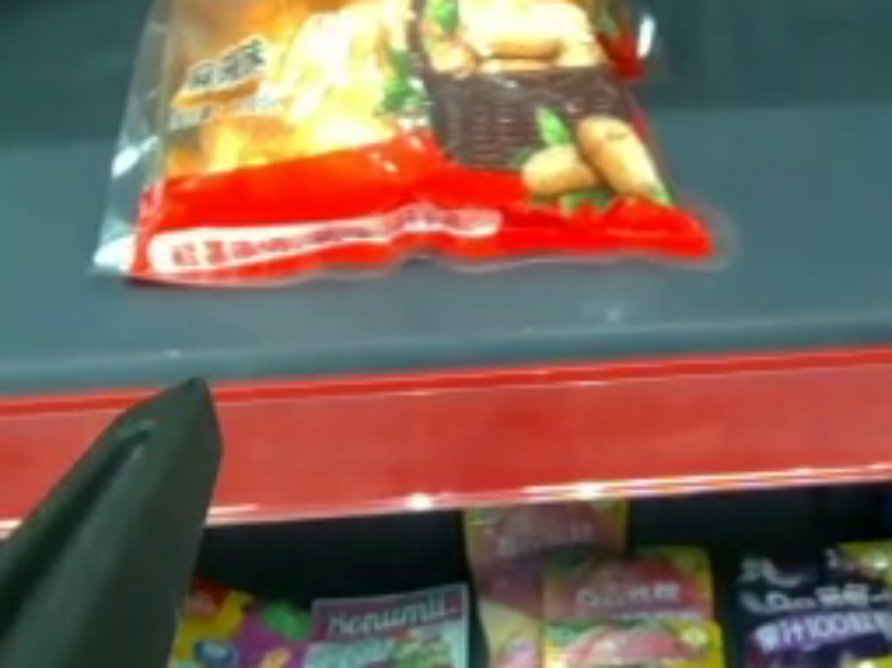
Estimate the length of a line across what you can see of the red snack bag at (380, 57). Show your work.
Real size ≈ 15.2 cm
Opposite edges: (145, 57), (631, 57)
Size in the image = 631 − 145 = 486 px
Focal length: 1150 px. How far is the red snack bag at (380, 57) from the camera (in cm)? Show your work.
Distance = focal length × real size / size in the image = 1150 × 15.2 / 486 = 36.0 cm
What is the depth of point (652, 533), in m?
0.791
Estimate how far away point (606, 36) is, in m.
0.347
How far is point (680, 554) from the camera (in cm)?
77.6
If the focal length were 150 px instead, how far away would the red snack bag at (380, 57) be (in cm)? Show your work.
Distance = focal length × real size / size in the image = 150 × 15.2 / 486 = 4.7 cm
